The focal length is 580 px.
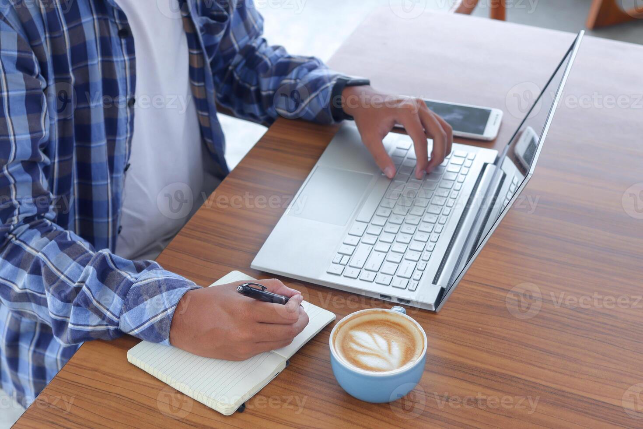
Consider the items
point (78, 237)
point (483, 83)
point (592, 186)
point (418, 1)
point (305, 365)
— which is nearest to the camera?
point (305, 365)

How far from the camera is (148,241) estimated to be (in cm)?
112

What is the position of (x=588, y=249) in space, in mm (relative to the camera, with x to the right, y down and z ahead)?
(378, 50, 815)

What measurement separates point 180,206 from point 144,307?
1.68 feet

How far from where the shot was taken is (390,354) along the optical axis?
60 cm

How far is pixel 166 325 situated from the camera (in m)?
0.67

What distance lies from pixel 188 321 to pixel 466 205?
456 millimetres

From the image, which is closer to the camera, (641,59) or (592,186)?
(592,186)

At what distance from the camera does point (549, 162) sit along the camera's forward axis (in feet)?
3.23

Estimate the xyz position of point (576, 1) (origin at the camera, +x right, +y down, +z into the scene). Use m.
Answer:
(1.37, -1.15, 3.11)

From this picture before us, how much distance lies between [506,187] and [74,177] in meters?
0.68

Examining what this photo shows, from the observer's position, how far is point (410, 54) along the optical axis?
1274 millimetres

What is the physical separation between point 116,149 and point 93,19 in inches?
8.1

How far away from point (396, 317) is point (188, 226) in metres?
0.38

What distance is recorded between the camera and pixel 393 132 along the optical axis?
3.47 feet

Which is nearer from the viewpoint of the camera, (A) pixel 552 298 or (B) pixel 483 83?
(A) pixel 552 298

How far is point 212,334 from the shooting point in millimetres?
656

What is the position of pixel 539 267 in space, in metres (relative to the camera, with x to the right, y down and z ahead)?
(0.30, 0.07, 0.79)

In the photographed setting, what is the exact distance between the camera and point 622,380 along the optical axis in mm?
645

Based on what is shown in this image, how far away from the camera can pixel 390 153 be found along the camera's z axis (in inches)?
39.9

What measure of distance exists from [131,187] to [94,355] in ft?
1.46

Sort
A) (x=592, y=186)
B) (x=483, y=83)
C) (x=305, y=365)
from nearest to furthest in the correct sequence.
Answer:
(x=305, y=365)
(x=592, y=186)
(x=483, y=83)
